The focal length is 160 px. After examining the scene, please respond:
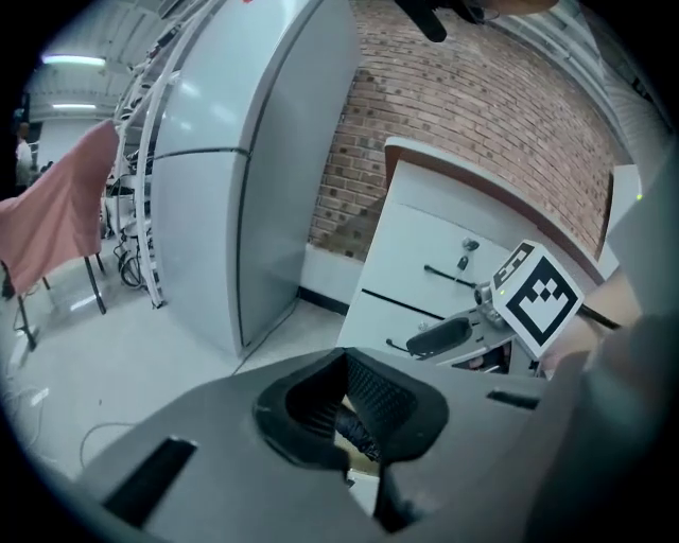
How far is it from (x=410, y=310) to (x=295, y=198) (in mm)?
559

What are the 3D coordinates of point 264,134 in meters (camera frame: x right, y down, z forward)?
(-0.189, -0.339, 0.305)

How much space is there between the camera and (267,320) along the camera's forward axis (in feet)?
2.33

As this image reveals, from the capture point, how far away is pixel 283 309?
2.855ft

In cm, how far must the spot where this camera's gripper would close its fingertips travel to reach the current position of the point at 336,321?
84.3

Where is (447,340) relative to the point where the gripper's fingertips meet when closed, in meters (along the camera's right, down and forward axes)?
(0.142, 0.047, 0.082)

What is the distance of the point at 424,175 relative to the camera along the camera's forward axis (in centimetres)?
24.8

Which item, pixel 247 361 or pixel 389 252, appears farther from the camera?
pixel 247 361

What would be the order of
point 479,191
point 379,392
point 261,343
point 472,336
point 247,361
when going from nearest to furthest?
point 379,392 → point 472,336 → point 479,191 → point 247,361 → point 261,343

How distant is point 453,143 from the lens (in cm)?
57.8

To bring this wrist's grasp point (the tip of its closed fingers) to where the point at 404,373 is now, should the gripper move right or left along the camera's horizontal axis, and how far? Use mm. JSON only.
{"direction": "right", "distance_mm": 23}

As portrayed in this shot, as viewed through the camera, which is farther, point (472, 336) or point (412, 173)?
point (412, 173)

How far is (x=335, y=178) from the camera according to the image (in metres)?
0.79

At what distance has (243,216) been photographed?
36.4 cm

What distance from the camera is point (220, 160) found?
10.38 inches

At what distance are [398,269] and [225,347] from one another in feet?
2.10

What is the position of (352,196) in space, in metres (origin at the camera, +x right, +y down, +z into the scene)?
(0.062, -0.388, 0.800)

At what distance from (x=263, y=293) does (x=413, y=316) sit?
0.54 m

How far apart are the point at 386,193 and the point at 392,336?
0.69 meters

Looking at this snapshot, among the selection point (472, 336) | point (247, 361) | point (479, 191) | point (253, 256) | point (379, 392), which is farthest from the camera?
point (247, 361)

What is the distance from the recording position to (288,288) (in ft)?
2.75

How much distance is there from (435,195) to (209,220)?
49.8cm

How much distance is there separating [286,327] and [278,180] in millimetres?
658

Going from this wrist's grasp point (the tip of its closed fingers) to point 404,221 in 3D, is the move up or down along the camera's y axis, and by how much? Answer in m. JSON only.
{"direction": "up", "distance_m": 0.141}

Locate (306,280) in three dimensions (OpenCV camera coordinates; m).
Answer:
(-0.215, 0.064, 0.977)

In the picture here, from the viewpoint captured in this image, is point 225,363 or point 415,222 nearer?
point 415,222

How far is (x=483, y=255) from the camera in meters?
0.24
